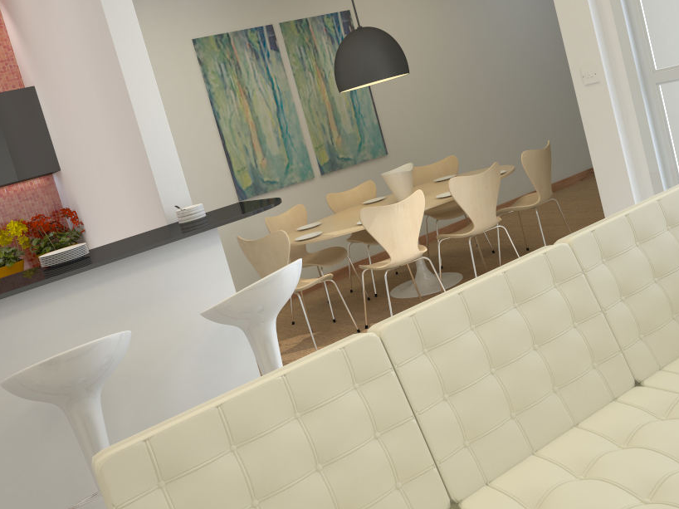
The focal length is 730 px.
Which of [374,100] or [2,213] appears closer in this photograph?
[2,213]

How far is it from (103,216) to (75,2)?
1469 millimetres

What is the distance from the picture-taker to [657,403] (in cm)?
223

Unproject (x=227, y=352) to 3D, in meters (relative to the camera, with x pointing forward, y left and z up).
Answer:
(3.30, 0.50, -0.43)

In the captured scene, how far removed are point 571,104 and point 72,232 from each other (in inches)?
242

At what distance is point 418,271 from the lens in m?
6.07

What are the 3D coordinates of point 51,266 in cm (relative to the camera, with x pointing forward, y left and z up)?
(324, 127, -5)

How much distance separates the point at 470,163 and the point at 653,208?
5554 mm

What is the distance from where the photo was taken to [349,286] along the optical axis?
6.86 metres

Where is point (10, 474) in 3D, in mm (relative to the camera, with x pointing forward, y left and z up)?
(2848, 1252, -834)

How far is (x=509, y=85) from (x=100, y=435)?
6890 mm

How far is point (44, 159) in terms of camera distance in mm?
5464

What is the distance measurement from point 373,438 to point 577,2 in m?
3.61

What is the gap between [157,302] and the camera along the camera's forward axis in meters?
3.13

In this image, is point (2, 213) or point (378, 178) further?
point (378, 178)

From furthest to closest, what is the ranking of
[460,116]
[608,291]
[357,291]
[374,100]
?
[460,116]
[374,100]
[357,291]
[608,291]

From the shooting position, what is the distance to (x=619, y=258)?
2472mm

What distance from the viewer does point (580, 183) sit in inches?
349

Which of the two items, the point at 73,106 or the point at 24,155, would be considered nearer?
the point at 73,106

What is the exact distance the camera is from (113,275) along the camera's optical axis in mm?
3029

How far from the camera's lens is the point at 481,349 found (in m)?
2.14

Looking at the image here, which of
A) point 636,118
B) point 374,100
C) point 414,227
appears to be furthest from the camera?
point 374,100

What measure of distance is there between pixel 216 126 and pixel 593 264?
4698mm
